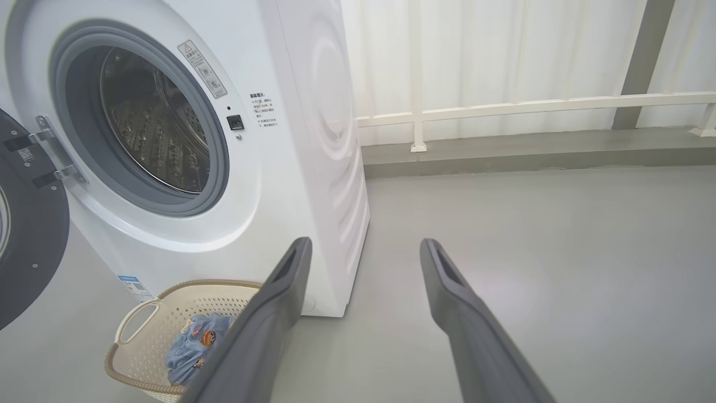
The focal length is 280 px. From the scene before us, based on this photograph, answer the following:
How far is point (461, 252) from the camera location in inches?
31.26

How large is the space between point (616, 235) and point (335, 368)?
0.84 metres

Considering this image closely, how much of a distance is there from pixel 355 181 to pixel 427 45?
0.74 metres

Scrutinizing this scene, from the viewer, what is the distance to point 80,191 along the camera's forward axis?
22.36 inches

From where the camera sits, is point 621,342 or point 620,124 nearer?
point 621,342

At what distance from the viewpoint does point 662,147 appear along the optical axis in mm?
988

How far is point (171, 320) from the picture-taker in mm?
620

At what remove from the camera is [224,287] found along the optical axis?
2.046 ft

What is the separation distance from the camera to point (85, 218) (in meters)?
0.59

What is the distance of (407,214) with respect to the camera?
1.01m

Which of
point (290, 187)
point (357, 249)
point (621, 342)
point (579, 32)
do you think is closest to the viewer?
point (290, 187)

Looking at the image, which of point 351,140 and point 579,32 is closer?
point 351,140

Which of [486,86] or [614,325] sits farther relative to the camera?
[486,86]

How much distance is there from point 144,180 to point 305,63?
17.51 inches

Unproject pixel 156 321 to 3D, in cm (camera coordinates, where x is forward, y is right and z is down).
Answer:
(59.3, -43.9, 21.7)

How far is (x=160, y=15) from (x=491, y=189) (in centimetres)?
106.4

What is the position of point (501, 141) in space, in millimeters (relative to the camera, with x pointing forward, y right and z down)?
(1262, 669, -374)

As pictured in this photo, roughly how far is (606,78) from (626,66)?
69 millimetres

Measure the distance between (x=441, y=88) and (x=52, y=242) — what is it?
4.338 ft

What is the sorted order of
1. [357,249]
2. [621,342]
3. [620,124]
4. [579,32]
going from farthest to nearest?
1. [620,124]
2. [579,32]
3. [357,249]
4. [621,342]

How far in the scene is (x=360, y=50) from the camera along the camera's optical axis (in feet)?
3.77

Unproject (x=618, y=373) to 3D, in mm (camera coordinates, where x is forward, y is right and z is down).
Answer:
(468, 472, 271)

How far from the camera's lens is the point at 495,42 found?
1.04 metres
